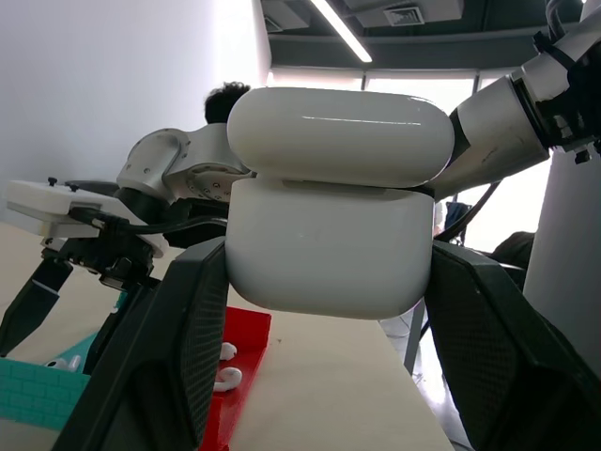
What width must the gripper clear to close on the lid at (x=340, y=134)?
Approximately 20 millimetres
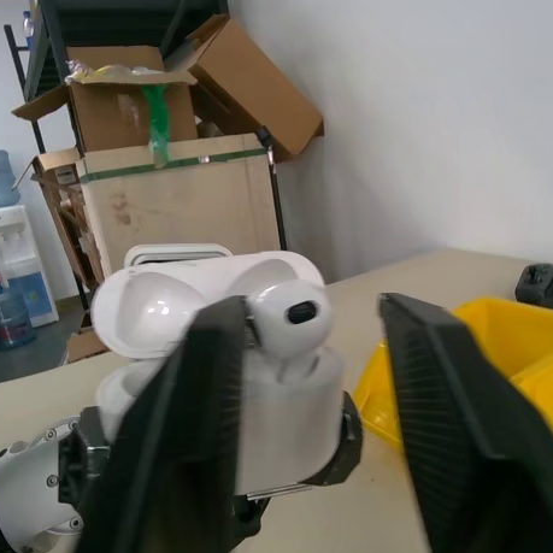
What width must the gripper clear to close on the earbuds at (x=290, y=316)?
Approximately 17 millimetres
